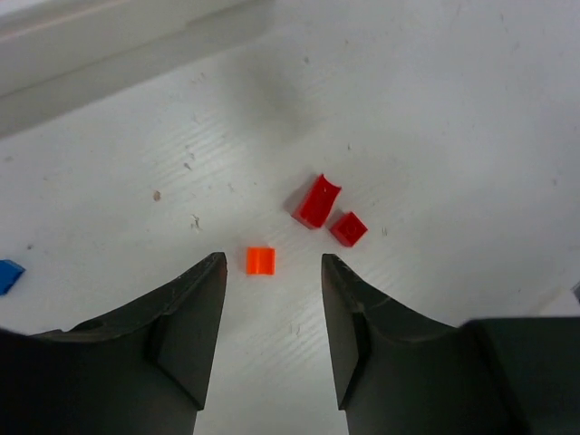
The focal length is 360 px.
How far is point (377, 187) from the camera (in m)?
0.236
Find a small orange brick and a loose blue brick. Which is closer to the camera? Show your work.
Small orange brick: at (260, 260), depth ~ 21.0 cm
Loose blue brick: at (6, 273), depth ~ 17.9 cm
Compare the depths: 17.9 < 21.0
Closer to the camera: loose blue brick
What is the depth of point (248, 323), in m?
0.210
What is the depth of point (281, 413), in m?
0.210
